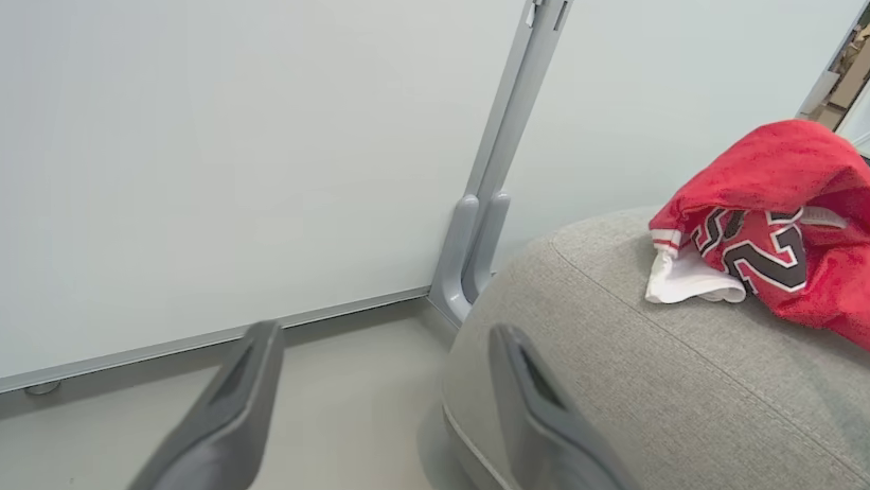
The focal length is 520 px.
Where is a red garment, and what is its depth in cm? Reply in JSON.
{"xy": [778, 214], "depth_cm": 35.1}
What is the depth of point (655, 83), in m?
0.822
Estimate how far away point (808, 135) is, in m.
0.343
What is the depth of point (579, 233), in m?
0.480
